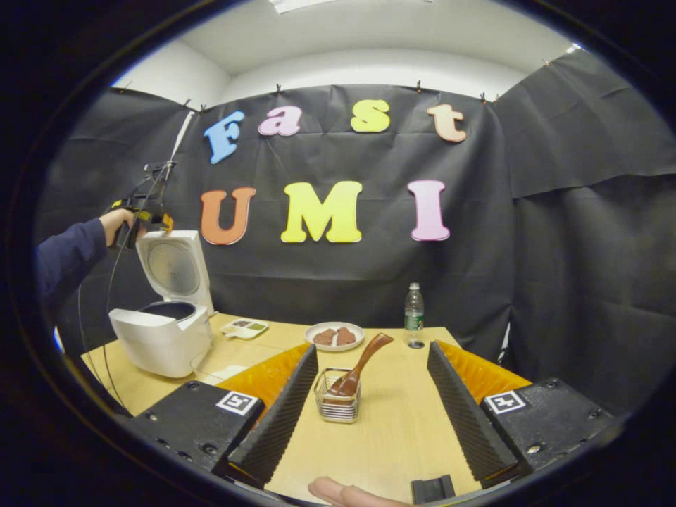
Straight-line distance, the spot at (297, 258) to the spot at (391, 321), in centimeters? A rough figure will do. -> 49
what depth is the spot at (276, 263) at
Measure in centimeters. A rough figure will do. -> 94
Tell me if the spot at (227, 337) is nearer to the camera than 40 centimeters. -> no
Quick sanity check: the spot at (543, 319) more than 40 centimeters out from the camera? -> yes
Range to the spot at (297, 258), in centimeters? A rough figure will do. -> 93
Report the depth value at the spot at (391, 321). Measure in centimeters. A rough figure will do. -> 88
